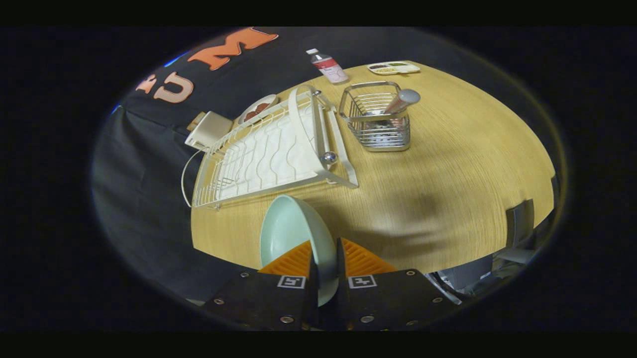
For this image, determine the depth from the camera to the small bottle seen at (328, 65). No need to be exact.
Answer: 0.31 m
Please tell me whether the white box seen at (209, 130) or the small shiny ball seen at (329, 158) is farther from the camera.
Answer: the white box
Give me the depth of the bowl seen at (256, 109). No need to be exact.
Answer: 0.49 m
